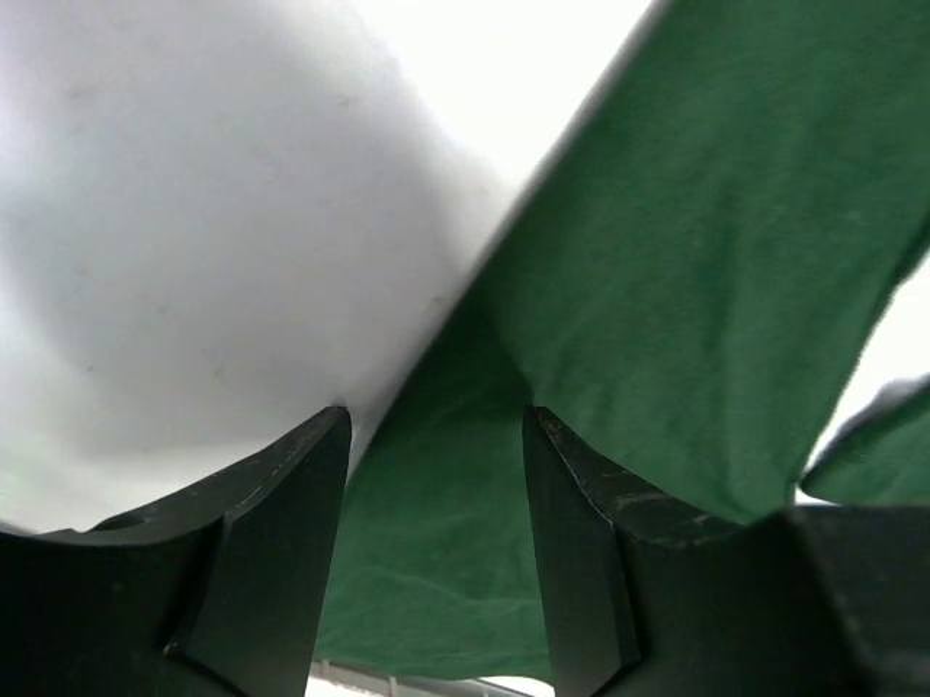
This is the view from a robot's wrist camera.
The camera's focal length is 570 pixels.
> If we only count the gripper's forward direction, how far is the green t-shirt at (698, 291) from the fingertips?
1.7 centimetres
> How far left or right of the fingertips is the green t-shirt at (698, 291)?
6.4 centimetres right
